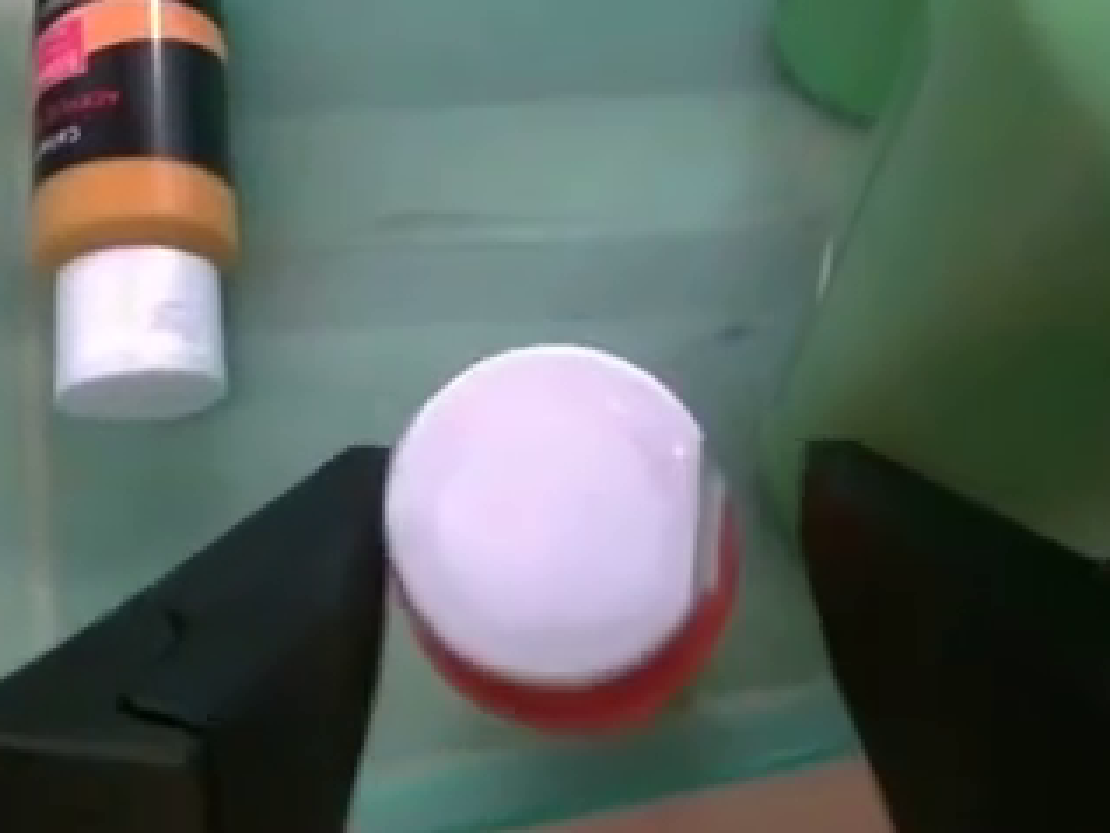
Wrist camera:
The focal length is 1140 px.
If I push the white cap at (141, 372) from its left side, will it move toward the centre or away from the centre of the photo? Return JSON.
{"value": "toward the centre"}
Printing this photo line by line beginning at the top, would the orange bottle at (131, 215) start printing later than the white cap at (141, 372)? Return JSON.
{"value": "no"}
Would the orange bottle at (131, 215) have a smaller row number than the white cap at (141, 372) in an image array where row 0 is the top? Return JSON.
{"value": "yes"}
